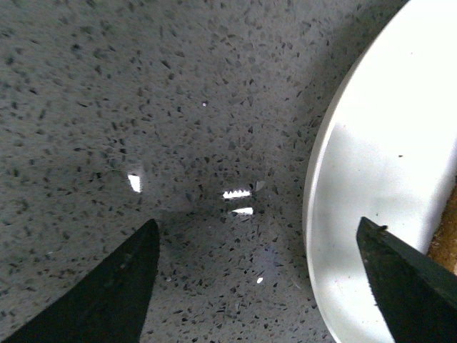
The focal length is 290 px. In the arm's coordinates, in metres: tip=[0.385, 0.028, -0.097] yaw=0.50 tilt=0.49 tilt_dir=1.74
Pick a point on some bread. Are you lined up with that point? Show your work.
Bread: at (443, 246)
Where the gripper would land: (253, 224)
Error right in the image ≈ 0.085 m
Error up in the image ≈ -0.012 m
Image right, in the arm's axes = (cos(yaw), sin(yaw)) = (cos(0.50), sin(0.50)) = (0.878, 0.479)
Image up, in the arm's axes = (-sin(yaw), cos(yaw)) = (-0.479, 0.878)
Move = error right × image right + error up × image up = 0.085 × (0.878, 0.479) + (-0.012) × (-0.479, 0.878) = (0.080, 0.030) m
Target = tip + move = (0.385, 0.028) + (0.080, 0.030) = (0.465, 0.058) m
Length of the move = √(0.080² + 0.030²) = 0.085 m
Lined up (within 0.02 m)? 0.085 ≥ 0.02, so no
